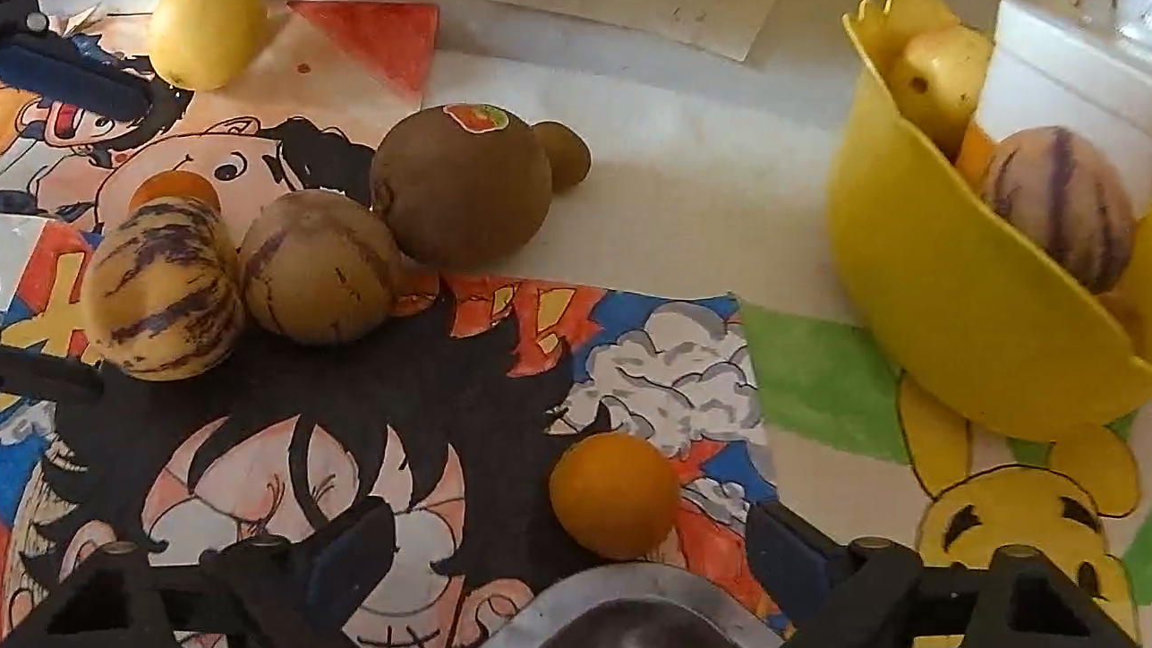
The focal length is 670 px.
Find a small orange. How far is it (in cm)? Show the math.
Pixel: (615, 493)
Opposite edges: (560, 455), (669, 533)
Size in the image = √((669 - 560)² + (533 - 455)²) = 134 px
True size ≈ 3.6 cm
Distance from the camera = focal length × true size / size in the image = 670 × 3.6 / 134 = 18.0 cm
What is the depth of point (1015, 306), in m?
0.165
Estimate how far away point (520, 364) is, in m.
0.212
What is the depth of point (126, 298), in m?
0.147
